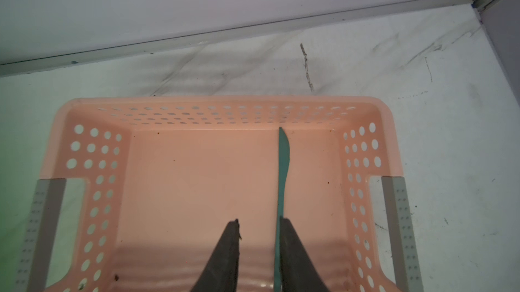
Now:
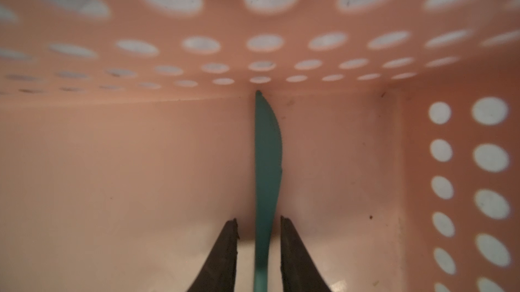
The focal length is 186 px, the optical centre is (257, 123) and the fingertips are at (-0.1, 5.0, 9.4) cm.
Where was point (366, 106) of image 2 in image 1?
[323, 136]
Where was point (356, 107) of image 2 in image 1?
[319, 136]
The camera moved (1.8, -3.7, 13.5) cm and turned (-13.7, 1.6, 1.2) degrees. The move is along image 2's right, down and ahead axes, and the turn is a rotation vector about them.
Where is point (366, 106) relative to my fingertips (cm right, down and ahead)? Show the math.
Same point in image 1: (323, 136)
Lens distortion: small
Without the rotation = (323, 136) rotated by (13.7, -1.6, -1.2) degrees = (318, 90)
Parallax in x = 318 - 366 = -48 px
Pixels from centre = 318 - 257 = 61 px
Depth = (focal length × move right - pixels from centre × move ahead) / parallax = (186 × 1.8 - 61 × 13.5) / (-48) = (334.8 - 823.5) / (-48) = -488.7 / (-48) = 10.2 cm
Right of the camera = (x - centre x) × depth / focal length = (366 - 257) × 10.2 / 186 = 6.0 cm
Down from the camera = (y - centre y) × depth / focal length = (106 - 123) × 10.2 / 186 = -0.9 cm
Offset = (right, down, depth) - fingertips = (6.0, -0.9, 10.2) - (-0.1, 5.0, 9.4) = (6.1, -5.9, 0.8) cm
Would closing now pinch that exact spot? no
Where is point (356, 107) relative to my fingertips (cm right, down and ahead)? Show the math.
Same point in image 1: (319, 136)
Lens distortion: small
Without the rotation = (319, 136) rotated by (13.7, -1.6, -1.2) degrees = (314, 90)
Parallax in x = 314 - 356 = -42 px
Pixels from centre = 314 - 257 = 57 px
Depth = (focal length × move right - pixels from centre × move ahead) / parallax = (186 × 1.8 - 57 × 13.5) / (-42) = (334.8 - 769.5) / (-42) = -434.7 / (-42) = 10.3 cm
Right of the camera = (x - centre x) × depth / focal length = (356 - 257) × 10.3 / 186 = 5.5 cm
Down from the camera = (y - centre y) × depth / focal length = (107 - 123) × 10.3 / 186 = -0.9 cm
Offset = (right, down, depth) - fingertips = (5.5, -0.9, 10.3) - (-0.1, 5.0, 9.4) = (5.6, -5.9, 0.9) cm
Would closing now pinch that exact spot? no
